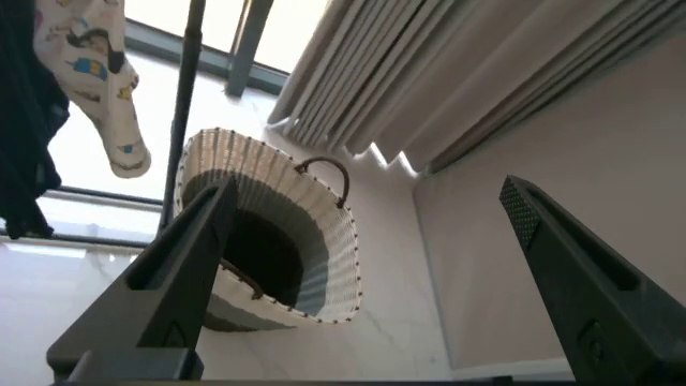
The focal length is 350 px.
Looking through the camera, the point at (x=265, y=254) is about 115 cm away.
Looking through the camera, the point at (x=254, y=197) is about 108 cm away.
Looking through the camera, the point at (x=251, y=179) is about 103 cm away.
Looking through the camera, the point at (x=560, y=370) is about 114 cm away.
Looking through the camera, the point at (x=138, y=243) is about 103 cm away.
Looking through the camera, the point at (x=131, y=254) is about 102 cm away.
